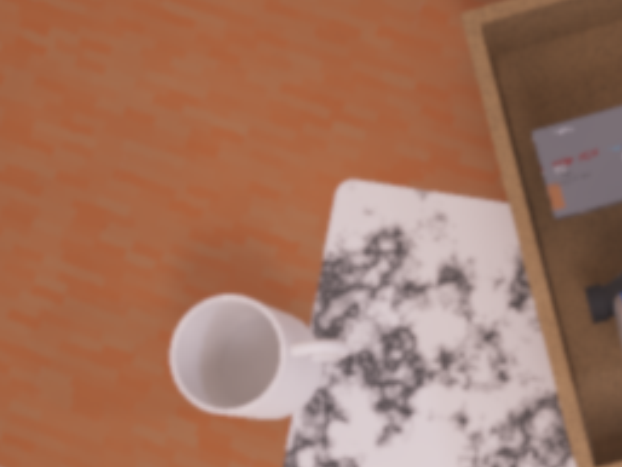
What's the depth of pixel x=248, y=349 in this frame? Answer: I'd say 99.3 centimeters.
Give me the range from the camera to pixel x=439, y=369. Answer: Close to 94.5 centimeters.
Looking at this photo, what's the depth of pixel x=216, y=303? Answer: Depth: 91.9 centimeters.
What depth does the camera see pixel x=582, y=267 at? Answer: Approximately 92.3 centimeters.
Let me know the depth of pixel x=582, y=383. Answer: Looks like 90.4 centimeters.
Distance of pixel x=214, y=390 from the lens? Answer: Maybe 96.4 centimeters.
For the log: distance between pixel x=439, y=369 and pixel x=582, y=267? Answer: About 14.4 centimeters.
